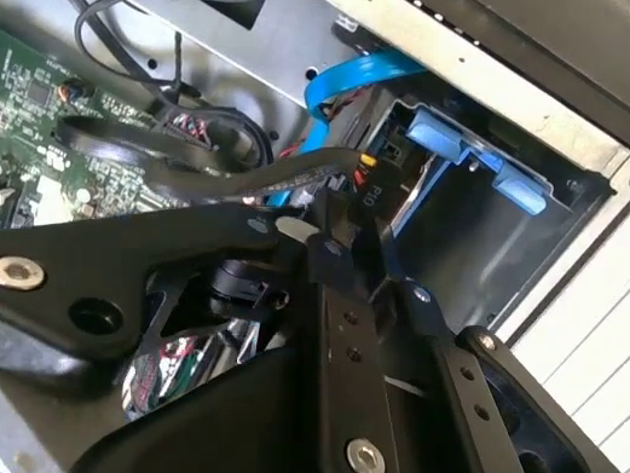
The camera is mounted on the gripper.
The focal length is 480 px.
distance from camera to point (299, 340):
3.7 inches
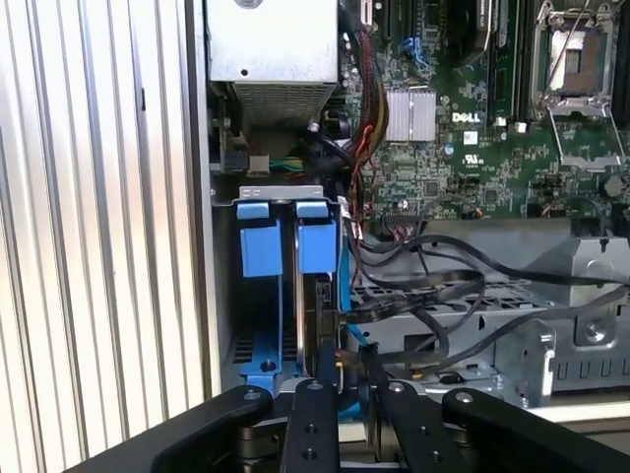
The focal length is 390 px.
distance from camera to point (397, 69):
13.2 inches
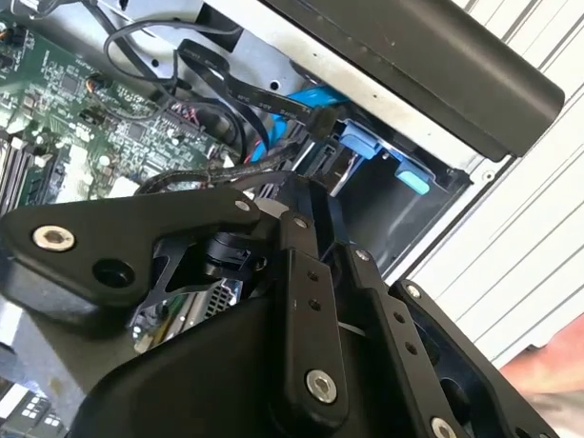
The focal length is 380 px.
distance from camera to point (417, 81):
5.7 inches
